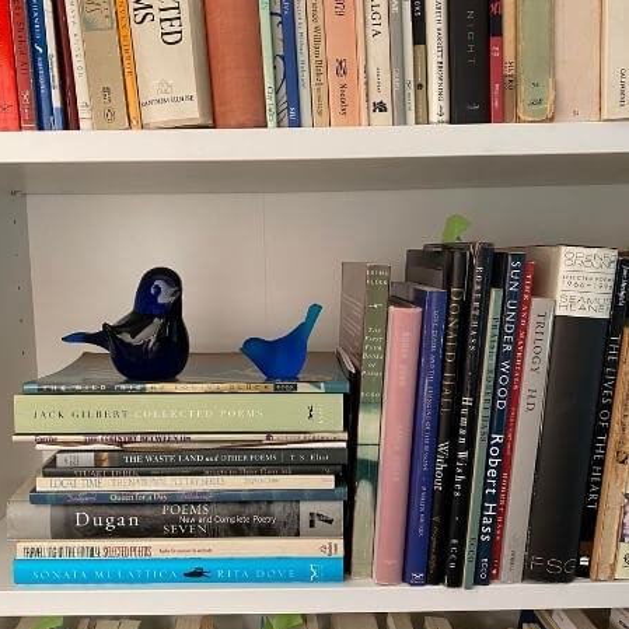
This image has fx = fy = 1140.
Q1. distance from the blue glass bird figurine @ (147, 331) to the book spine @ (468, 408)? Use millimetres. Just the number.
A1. 227

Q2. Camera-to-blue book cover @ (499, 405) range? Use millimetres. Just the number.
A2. 761

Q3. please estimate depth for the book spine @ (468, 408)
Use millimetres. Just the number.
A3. 761

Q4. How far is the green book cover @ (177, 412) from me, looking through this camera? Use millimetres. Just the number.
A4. 774

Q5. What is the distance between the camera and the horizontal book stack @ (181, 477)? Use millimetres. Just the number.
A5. 784

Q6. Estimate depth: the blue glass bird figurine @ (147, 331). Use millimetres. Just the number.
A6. 799

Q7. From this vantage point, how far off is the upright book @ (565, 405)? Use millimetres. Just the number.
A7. 758

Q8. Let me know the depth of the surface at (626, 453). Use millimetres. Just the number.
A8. 768

